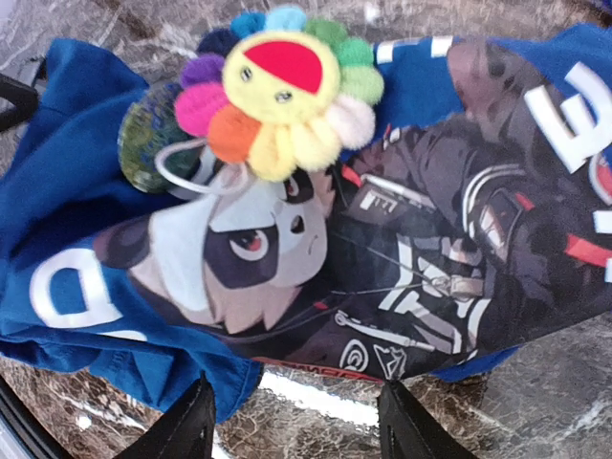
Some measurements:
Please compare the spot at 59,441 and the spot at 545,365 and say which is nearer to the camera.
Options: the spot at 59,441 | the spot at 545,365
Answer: the spot at 545,365
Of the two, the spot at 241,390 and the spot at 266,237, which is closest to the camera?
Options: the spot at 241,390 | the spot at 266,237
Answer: the spot at 266,237
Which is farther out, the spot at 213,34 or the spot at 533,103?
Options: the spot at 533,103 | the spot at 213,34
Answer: the spot at 213,34
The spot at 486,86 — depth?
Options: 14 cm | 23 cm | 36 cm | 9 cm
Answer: 9 cm
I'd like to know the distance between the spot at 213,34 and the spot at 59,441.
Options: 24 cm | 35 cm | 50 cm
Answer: 35 cm
